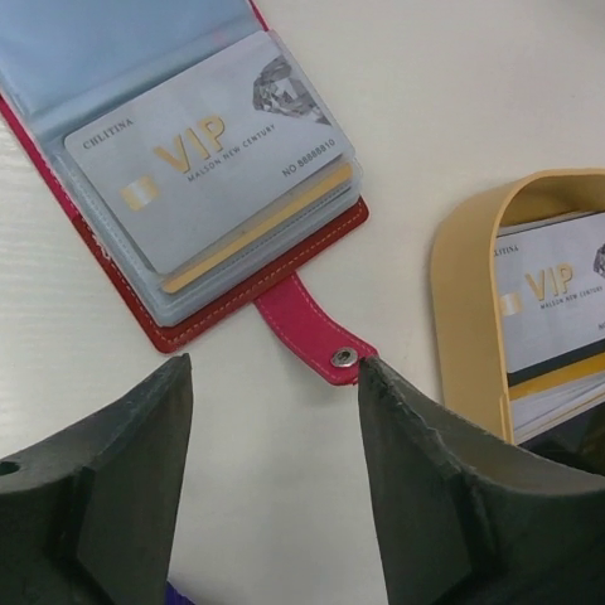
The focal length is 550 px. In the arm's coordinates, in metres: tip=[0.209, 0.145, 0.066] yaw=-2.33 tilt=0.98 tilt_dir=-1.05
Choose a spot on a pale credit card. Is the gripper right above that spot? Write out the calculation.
Pale credit card: at (217, 141)
Spot straight below the gripper: (213, 354)
Offset right in the picture ≈ -0.004 m
Offset up in the picture ≈ 0.074 m
Picture right, in the arm's axes = (cos(yaw), sin(yaw)) = (cos(-2.33), sin(-2.33)) = (-0.688, -0.725)
Picture up, in the arm's axes = (-sin(yaw), cos(yaw)) = (0.725, -0.688)
Move = offset right · picture right + offset up · picture up = -0.004 · (-0.688, -0.725) + 0.074 · (0.725, -0.688) = (0.056, -0.048) m
Goal = tip + move = (0.209, 0.145) + (0.056, -0.048) = (0.265, 0.097) m
Length of the move = √(0.056² + (-0.048)²) = 0.074 m
Lined up (within 0.02 m)? 0.074 ≥ 0.02, so no
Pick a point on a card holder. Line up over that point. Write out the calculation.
Card holder: at (39, 43)
Spot straight below the gripper: (213, 354)
Offset right in the picture ≈ -0.062 m
Offset up in the picture ≈ 0.101 m
Picture right, in the arm's axes = (cos(yaw), sin(yaw)) = (cos(-2.33), sin(-2.33)) = (-0.688, -0.725)
Picture up, in the arm's axes = (-sin(yaw), cos(yaw)) = (0.725, -0.688)
Move = offset right · picture right + offset up · picture up = -0.062 · (-0.688, -0.725) + 0.101 · (0.725, -0.688) = (0.116, -0.025) m
Goal = tip + move = (0.209, 0.145) + (0.116, -0.025) = (0.325, 0.120) m
Length of the move = √(0.116² + (-0.025)²) = 0.119 m
Lined up before the move (within 0.02 m)? 0.119 ≥ 0.02, so no
